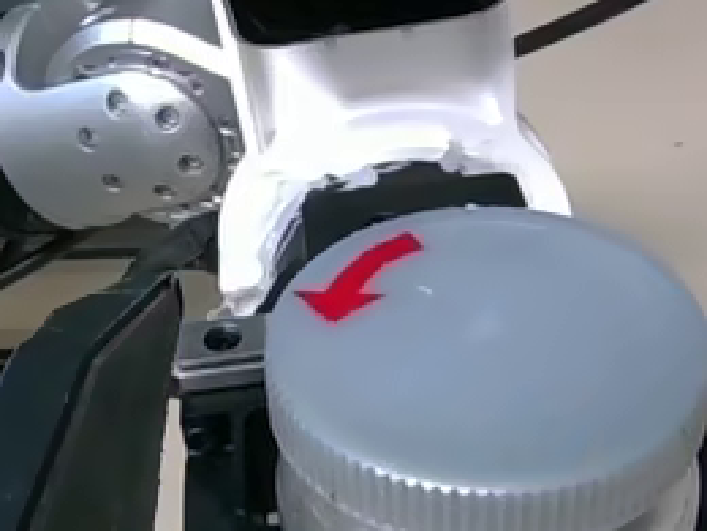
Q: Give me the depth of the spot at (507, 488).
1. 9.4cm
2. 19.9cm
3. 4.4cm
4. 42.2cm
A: 1. 9.4cm
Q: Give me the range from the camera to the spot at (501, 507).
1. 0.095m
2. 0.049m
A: 1. 0.095m
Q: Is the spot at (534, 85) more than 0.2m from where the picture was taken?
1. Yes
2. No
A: 1. Yes
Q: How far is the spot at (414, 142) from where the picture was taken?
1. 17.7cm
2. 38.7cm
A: 1. 17.7cm
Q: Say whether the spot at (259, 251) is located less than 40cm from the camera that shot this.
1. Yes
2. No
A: 1. Yes
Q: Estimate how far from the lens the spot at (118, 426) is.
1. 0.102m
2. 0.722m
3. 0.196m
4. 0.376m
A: 1. 0.102m
